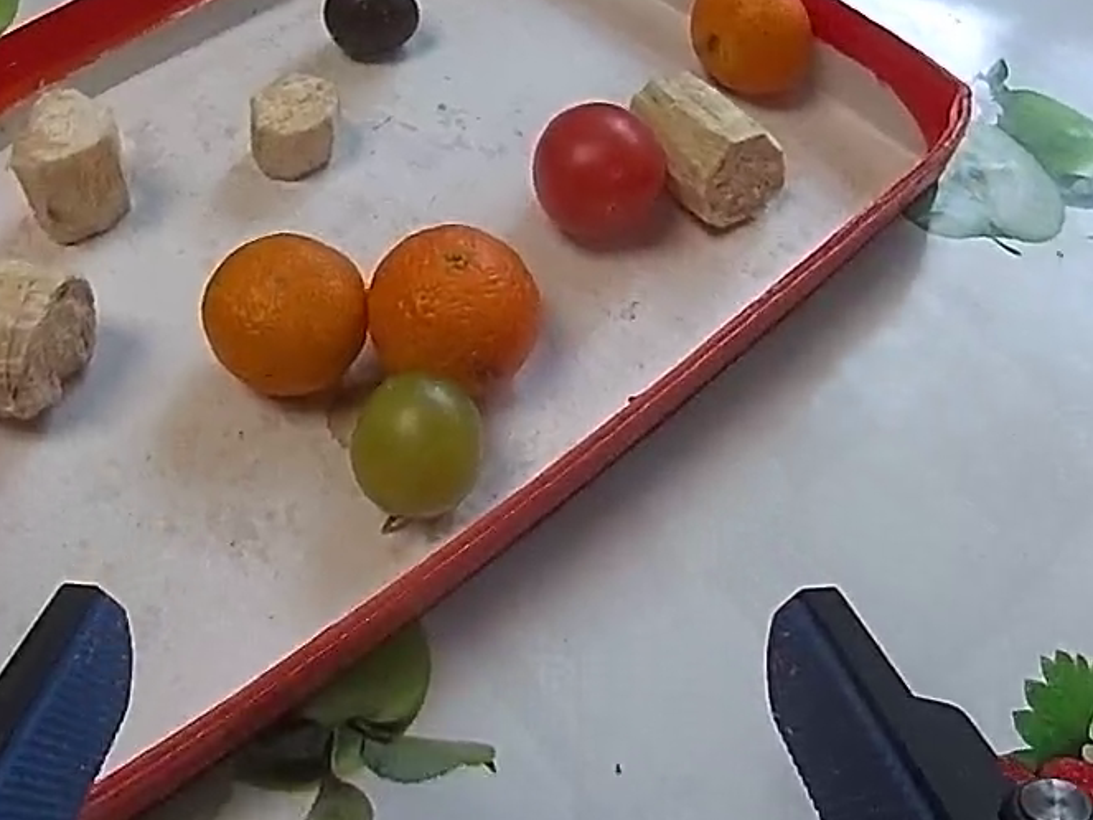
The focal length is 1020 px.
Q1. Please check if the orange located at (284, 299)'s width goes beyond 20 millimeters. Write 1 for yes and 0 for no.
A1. 1

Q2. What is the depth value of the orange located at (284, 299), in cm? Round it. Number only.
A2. 20

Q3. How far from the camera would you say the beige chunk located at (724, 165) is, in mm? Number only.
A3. 230

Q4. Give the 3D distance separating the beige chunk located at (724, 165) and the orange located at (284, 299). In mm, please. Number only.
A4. 106

